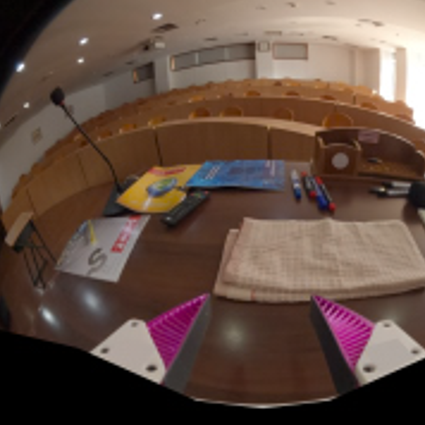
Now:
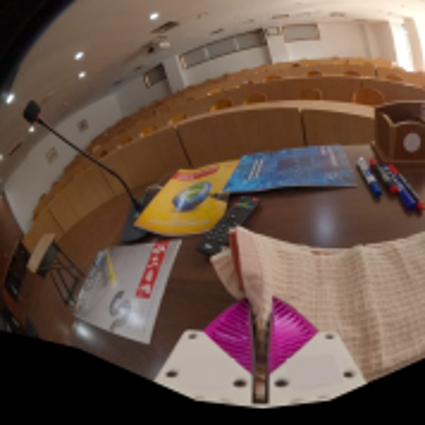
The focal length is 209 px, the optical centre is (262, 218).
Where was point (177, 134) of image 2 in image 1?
[155, 135]
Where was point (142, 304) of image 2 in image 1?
[115, 256]
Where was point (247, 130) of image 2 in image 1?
[218, 140]
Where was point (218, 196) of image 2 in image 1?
[181, 189]
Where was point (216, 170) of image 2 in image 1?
[182, 170]
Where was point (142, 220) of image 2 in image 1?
[121, 200]
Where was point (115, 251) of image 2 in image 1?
[97, 221]
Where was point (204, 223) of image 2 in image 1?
[167, 205]
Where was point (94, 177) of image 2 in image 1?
[72, 165]
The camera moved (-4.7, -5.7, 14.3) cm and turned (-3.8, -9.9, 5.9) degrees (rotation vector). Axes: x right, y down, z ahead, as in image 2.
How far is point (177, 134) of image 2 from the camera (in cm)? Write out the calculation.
Match in image 1: (155, 135)
Lens distortion: too large to triangulate
Depth by eye ~ 242.8 cm
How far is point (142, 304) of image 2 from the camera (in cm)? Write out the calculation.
Match in image 1: (115, 256)
Lens distortion: too large to triangulate
Depth by eye ~ 28.3 cm
